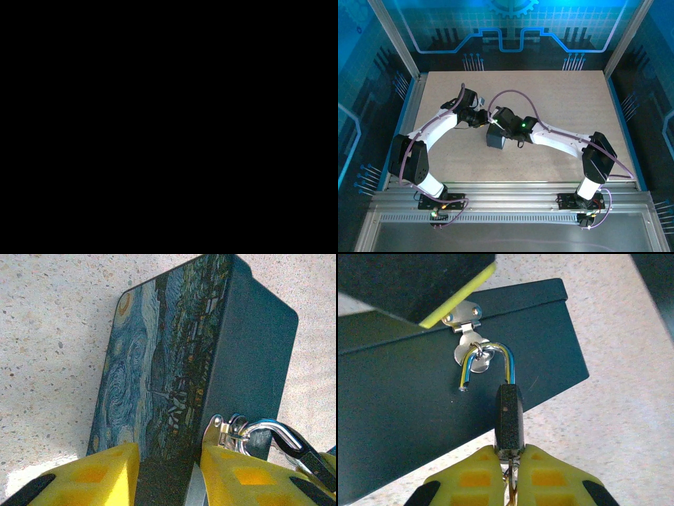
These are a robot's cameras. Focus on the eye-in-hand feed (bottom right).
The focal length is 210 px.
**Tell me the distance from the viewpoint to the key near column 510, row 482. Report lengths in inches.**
3.2 in.

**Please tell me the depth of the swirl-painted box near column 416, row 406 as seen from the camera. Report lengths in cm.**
9.8 cm.

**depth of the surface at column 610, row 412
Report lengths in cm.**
33.7 cm.

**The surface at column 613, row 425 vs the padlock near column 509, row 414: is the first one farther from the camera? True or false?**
True.

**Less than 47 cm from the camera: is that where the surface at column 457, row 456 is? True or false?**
True.

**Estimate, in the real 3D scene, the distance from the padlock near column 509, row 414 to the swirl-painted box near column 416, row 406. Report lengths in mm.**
46 mm.

